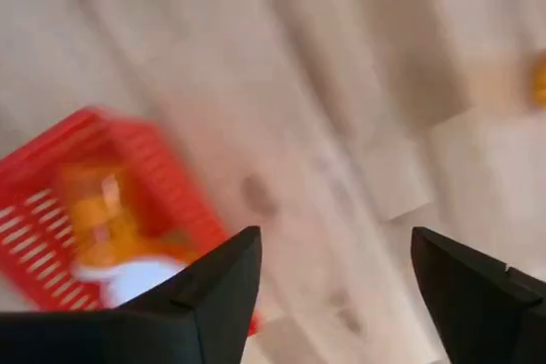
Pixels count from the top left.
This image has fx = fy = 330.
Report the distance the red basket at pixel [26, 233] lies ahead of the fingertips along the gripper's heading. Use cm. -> 8.2 cm
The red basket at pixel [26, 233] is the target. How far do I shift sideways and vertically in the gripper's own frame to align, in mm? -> 186 mm to the left, then 44 mm down
